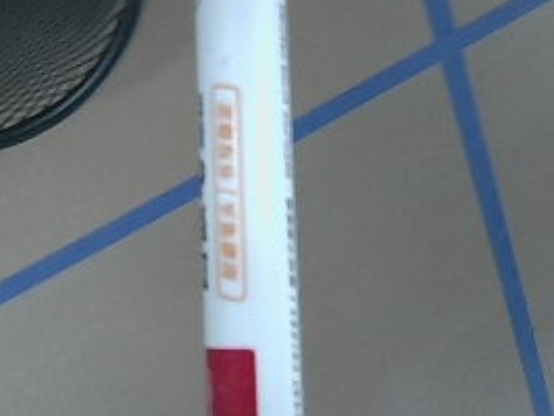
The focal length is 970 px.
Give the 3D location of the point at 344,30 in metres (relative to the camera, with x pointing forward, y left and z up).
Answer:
(0.358, -0.025, 0.066)

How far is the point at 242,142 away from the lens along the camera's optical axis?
0.454 ft

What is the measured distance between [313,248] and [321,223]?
0.044ft

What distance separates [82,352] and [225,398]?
0.950 ft

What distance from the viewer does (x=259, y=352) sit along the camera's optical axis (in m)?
0.137

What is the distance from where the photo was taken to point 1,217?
0.356 m

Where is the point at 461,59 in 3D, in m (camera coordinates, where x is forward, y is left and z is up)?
(0.387, -0.073, 0.059)

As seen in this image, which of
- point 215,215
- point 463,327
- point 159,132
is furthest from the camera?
point 463,327

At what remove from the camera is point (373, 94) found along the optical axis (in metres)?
0.383

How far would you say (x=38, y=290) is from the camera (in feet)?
1.261

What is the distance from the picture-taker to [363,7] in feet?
1.163

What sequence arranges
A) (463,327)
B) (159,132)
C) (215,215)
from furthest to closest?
(463,327)
(159,132)
(215,215)

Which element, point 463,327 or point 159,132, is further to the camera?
point 463,327

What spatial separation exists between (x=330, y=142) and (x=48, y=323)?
0.137 metres

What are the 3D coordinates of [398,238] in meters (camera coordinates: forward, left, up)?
(0.439, -0.054, -0.013)

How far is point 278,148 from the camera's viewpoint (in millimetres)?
140

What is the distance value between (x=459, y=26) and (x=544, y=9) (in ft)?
0.123

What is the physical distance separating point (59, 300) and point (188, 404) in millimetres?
100

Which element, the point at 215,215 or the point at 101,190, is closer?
the point at 215,215

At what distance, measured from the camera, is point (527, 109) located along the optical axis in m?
0.418

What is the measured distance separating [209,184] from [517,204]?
1.102 ft

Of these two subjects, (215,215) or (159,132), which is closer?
(215,215)

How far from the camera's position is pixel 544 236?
1.560 feet
